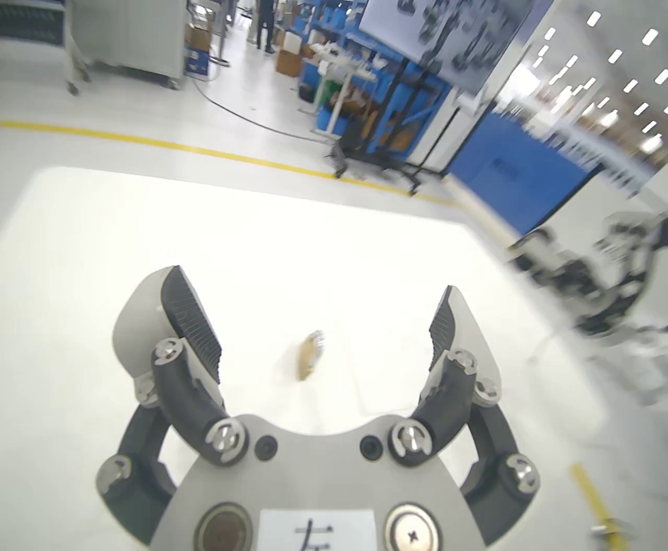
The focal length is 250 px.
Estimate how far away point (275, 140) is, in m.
2.41
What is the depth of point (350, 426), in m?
0.28
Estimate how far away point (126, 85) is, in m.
2.02
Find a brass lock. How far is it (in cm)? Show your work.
Position in the image: (309, 355)
Endpoints: (295, 377), (320, 330)
Size in the image = √((320 - 295)² + (377 - 330)²) = 53 px
True size ≈ 6.3 cm
Distance from the camera = focal length · true size / size in the image = 250 · 6.3 / 53 = 29.7 cm
